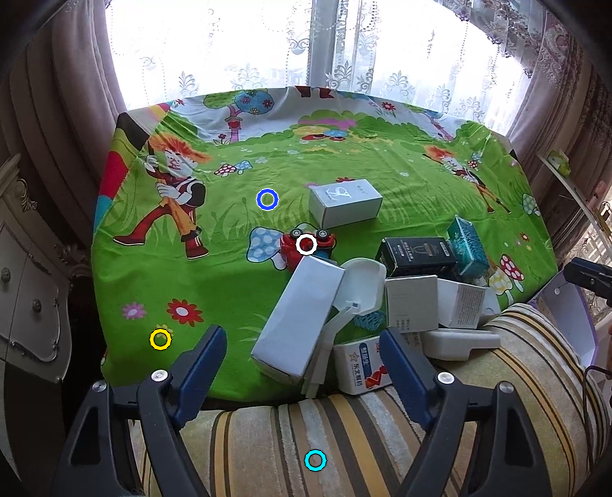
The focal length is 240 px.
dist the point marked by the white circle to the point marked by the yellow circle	6 in
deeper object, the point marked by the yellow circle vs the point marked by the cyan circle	the point marked by the yellow circle
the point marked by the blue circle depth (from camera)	12 in
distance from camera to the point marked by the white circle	9 in
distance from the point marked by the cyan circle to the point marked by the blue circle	12 in
